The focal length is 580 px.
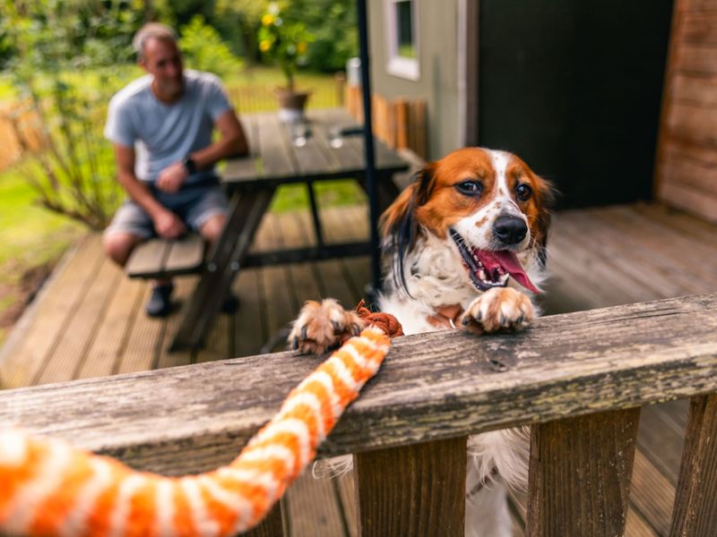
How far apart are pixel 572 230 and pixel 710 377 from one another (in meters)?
3.83

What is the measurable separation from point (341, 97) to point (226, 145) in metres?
5.65

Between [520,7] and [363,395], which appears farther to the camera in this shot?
[520,7]

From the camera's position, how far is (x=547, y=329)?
792 millimetres

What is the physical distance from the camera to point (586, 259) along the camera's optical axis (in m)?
3.78

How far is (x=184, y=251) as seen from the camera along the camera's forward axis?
2.88 meters

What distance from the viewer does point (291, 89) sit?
4.33m

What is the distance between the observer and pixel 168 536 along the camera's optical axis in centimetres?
42

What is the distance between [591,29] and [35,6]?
432cm

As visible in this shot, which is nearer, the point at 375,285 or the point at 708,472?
the point at 708,472

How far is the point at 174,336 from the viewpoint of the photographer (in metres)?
3.06

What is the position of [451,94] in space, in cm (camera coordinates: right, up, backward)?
(79, 149, -497)

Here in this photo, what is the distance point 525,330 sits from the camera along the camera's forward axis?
796mm

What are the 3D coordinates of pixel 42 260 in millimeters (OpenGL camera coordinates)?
(-2651, 64, -4887)

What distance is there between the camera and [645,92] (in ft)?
15.2

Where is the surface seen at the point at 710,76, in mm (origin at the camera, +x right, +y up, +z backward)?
(2531, 1383, -4191)

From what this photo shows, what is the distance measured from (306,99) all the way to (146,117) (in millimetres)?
1325

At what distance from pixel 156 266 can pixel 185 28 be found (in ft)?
46.0

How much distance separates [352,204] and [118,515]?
5.37m

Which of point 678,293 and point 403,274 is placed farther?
point 678,293

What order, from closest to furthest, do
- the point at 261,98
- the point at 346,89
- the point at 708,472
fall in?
1. the point at 708,472
2. the point at 346,89
3. the point at 261,98

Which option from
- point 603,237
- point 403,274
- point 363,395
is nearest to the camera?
point 363,395

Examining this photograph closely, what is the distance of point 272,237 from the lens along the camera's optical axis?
4.85 meters
